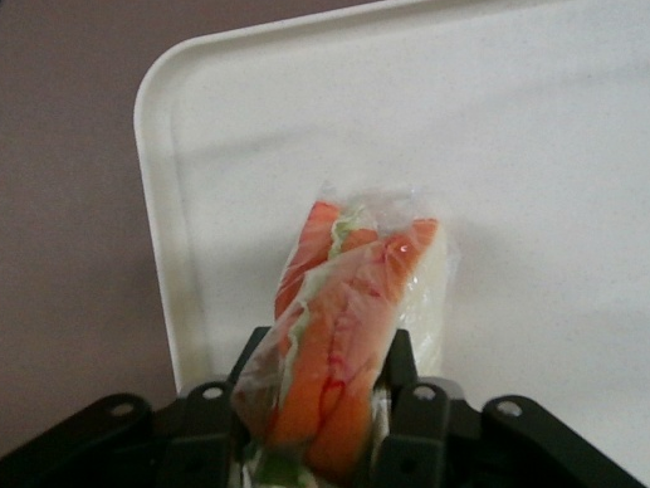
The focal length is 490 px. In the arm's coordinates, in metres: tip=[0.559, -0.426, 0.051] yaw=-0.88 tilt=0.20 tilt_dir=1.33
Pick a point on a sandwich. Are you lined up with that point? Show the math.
Sandwich: at (347, 316)
Going straight down, the gripper lands at: (333, 352)
Gap right in the image ≈ 0.010 m
Gap up in the image ≈ 0.019 m
Image right, in the arm's axes = (cos(yaw), sin(yaw)) = (cos(-0.88), sin(-0.88)) = (0.637, -0.771)
Image up, in the arm's axes = (-sin(yaw), cos(yaw)) = (0.771, 0.637)
Move = gap right × image right + gap up × image up = 0.010 × (0.637, -0.771) + 0.019 × (0.771, 0.637) = (0.021, 0.004) m
Target = tip + move = (0.559, -0.426) + (0.021, 0.004) = (0.580, -0.422) m
Length of the move = √(0.021² + 0.004²) = 0.021 m
Lined up (within 0.02 m)? 0.021 ≥ 0.02, so no
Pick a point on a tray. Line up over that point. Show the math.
Tray: at (566, 140)
Going straight down, the gripper lands at: (333, 352)
Gap right in the image ≈ 0.088 m
Gap up in the image ≈ 0.074 m
Image right, in the arm's axes = (cos(yaw), sin(yaw)) = (cos(-0.88), sin(-0.88)) = (0.637, -0.771)
Image up, in the arm's axes = (-sin(yaw), cos(yaw)) = (0.771, 0.637)
Move = gap right × image right + gap up × image up = 0.088 × (0.637, -0.771) + 0.074 × (0.771, 0.637) = (0.113, -0.021) m
Target = tip + move = (0.559, -0.426) + (0.113, -0.021) = (0.672, -0.447) m
Length of the move = √(0.113² + (-0.021)²) = 0.115 m
Lined up to begin with (within 0.02 m)? 0.115 ≥ 0.02, so no
